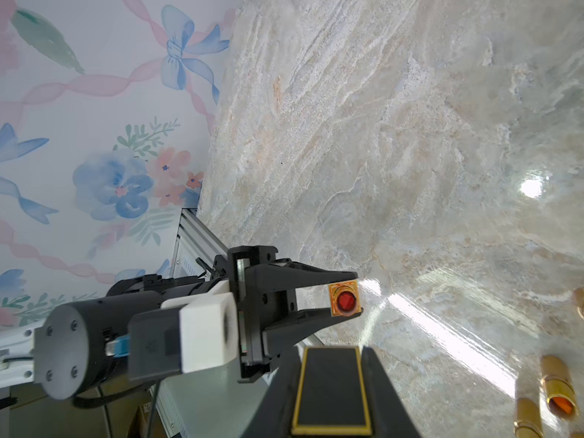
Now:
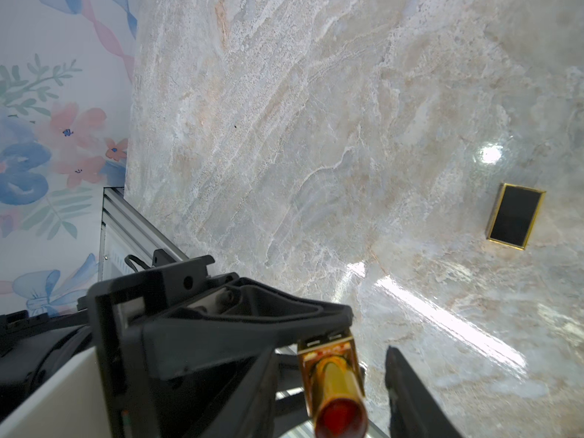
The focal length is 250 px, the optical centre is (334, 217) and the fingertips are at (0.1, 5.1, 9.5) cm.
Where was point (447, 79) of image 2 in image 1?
[422, 131]
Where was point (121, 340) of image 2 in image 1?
[239, 277]
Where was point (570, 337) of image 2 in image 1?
[513, 314]
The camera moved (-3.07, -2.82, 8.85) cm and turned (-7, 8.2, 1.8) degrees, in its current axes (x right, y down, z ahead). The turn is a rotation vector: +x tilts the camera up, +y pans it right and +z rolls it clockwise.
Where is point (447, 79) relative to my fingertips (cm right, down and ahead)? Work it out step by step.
Same point in image 1: (422, 131)
Lens distortion: small
Corrected for the turn = (422, 131) rotated by (7, -8.2, -1.8) degrees = (384, 97)
Disparity in x = 384 - 447 = -63 px
Pixels from centre = 384 - 334 = 50 px
Depth = (focal length * move right - pixels from centre * move ahead) / disparity = (250 * (-3.07) - 50 * 8.85) / (-63) = (-767.5 - 442.5) / (-63) = -1210 / (-63) = 19.2 cm
Right of the camera: about 8.7 cm
Down from the camera: about -9.9 cm
From the fingertips = (right, down, depth) - fingertips = (8.7, -9.9, 19.2) - (0.1, 5.1, 9.5) = (8.6, -15.0, 9.7) cm
Would closing now pinch that exact spot? no
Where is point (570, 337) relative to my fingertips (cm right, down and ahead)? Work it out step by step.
Same point in image 1: (513, 314)
Lens distortion: small
Corrected for the turn = (513, 314) rotated by (7, -8.2, -1.8) degrees = (461, 269)
Disparity in x = 461 - 570 = -109 px
Pixels from centre = 461 - 334 = 127 px
Depth = (focal length * move right - pixels from centre * move ahead) / disparity = (250 * (-3.07) - 127 * 8.85) / (-109) = (-767.5 - 1123.95) / (-109) = -1891.45 / (-109) = 17.4 cm
Right of the camera: about 16.5 cm
Down from the camera: about 7.8 cm
From the fingertips = (right, down, depth) - fingertips = (16.5, 7.8, 17.4) - (0.1, 5.1, 9.5) = (16.4, 2.7, 7.9) cm
Would closing now pinch that exact spot? no
